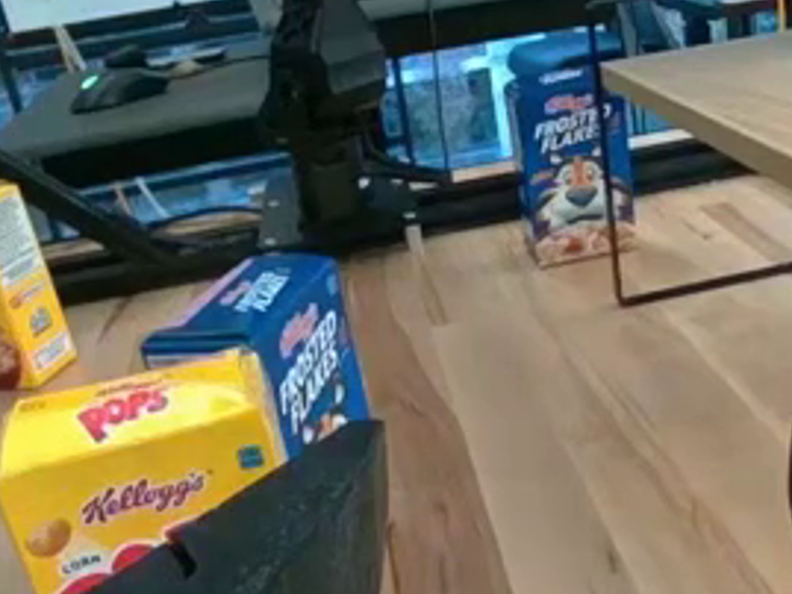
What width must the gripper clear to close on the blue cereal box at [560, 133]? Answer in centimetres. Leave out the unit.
7.3

